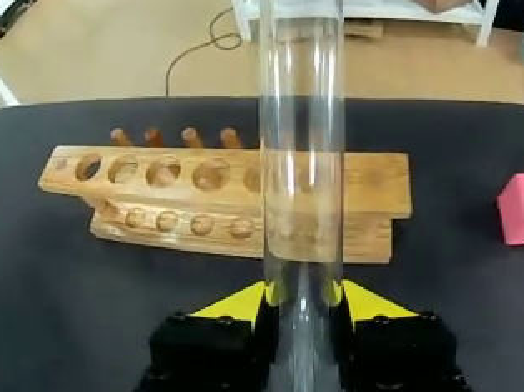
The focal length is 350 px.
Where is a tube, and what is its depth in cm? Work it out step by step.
Location: (300, 32)
Edge pixels: (262, 176), (341, 176)
Span in pixels = 341 - 262 = 79 px
Real span ≈ 2.1 cm
Depth = focal length * real span / span in pixels = 350 * 2.1 / 79 = 9.3 cm
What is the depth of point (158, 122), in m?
0.33
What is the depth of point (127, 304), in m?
0.22
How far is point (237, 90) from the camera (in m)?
1.45
